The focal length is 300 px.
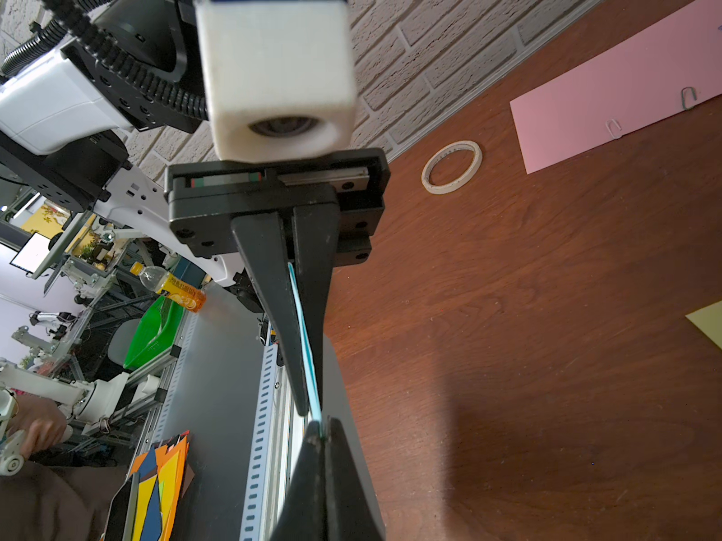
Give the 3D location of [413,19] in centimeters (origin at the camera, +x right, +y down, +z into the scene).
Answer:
(8.6, -40.1, 52.8)

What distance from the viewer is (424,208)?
0.480 metres

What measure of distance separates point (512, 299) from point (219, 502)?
48.7cm

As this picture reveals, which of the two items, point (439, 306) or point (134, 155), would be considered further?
point (134, 155)

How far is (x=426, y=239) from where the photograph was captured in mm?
449

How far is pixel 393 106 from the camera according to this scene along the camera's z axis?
618 millimetres

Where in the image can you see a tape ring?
[451, 167]

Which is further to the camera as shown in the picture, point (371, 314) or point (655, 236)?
point (371, 314)

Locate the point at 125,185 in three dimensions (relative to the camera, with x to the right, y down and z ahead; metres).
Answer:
(-0.288, -0.097, 0.338)

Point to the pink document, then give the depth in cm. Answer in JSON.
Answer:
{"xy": [640, 84], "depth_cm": 37.0}

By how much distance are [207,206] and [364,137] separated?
57.9 centimetres

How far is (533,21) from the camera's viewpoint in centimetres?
54.9

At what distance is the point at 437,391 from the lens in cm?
33.5

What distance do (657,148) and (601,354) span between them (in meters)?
0.203

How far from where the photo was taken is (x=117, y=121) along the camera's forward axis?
0.687 ft

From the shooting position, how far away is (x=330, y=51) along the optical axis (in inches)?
2.38

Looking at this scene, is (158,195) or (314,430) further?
(158,195)

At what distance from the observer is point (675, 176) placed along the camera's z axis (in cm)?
30.7

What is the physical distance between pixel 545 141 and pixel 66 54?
19.00 inches
